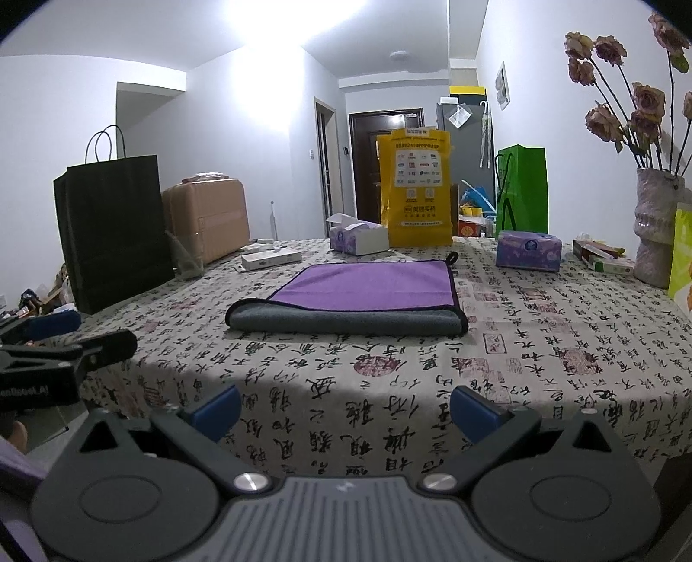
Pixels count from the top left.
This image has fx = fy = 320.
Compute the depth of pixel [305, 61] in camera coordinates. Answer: Looks like 2.954 metres.
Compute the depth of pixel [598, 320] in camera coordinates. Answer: Looks like 0.333 metres.
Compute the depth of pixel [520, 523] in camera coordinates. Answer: Looks like 0.040 metres.
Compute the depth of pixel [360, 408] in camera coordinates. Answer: Looks like 0.261 metres.
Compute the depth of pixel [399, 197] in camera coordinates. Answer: Looks like 0.752 metres.
